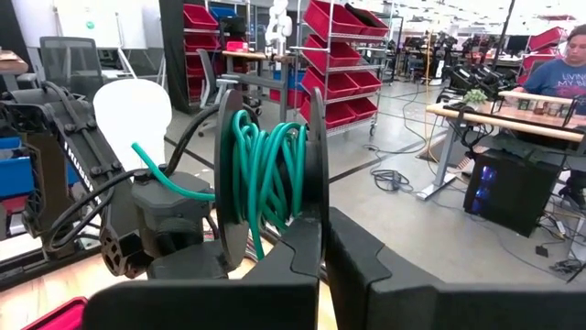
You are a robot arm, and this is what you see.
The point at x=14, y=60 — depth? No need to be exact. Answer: 179 centimetres
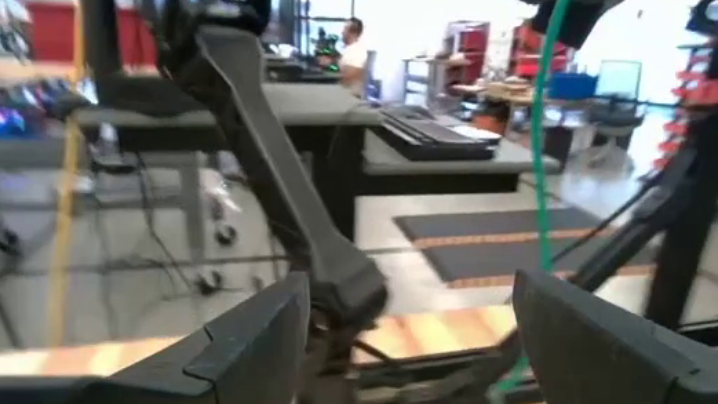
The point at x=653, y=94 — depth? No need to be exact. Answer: 402 centimetres
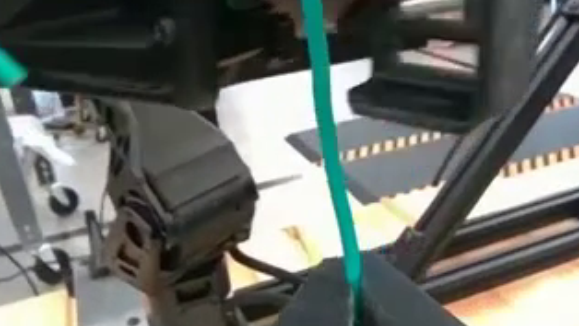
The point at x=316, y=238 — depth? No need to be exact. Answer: 58 centimetres
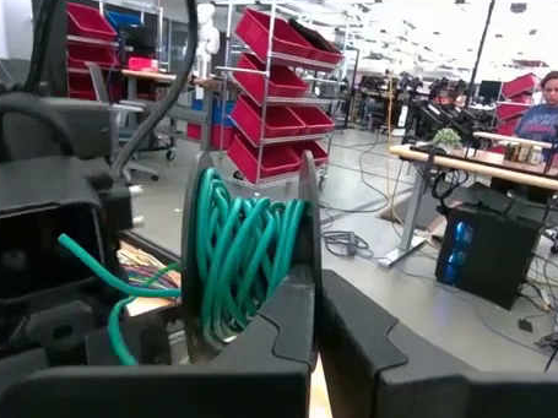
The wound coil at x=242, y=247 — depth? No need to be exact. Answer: 11 centimetres
